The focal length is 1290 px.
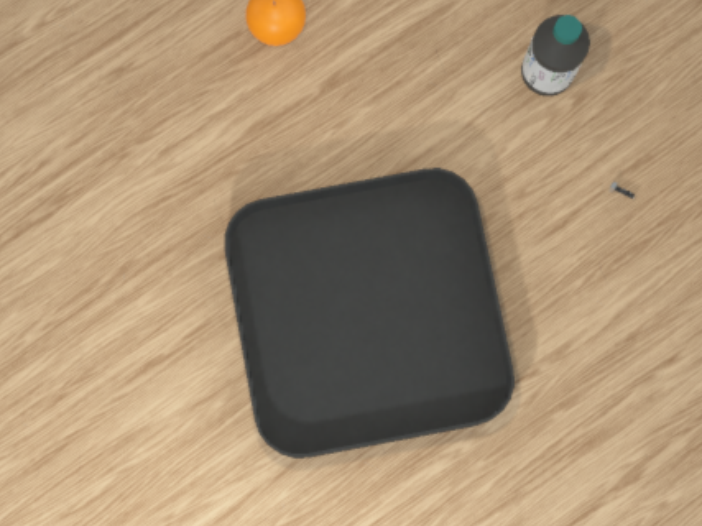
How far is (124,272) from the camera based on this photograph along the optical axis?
5.085 ft

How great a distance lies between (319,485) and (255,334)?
19.4 centimetres

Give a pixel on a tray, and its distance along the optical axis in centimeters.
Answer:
(367, 313), 154.0 centimeters

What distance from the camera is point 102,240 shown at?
1.557m

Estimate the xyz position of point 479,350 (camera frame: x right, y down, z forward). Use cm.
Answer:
(15.2, 10.5, 153.2)

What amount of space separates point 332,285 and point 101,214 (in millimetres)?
296

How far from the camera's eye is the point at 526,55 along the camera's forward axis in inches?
60.92

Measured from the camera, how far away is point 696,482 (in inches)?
59.44

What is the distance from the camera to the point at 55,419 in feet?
4.980

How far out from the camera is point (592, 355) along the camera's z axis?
1535 mm

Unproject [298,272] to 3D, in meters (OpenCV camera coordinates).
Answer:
(-0.063, 0.011, 1.548)

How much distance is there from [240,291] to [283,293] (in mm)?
51

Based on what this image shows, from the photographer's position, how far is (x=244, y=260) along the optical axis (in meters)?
1.550

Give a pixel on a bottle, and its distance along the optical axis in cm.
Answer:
(554, 55), 147.8 cm

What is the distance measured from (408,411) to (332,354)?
4.42 inches

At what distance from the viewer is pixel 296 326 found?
1.536m
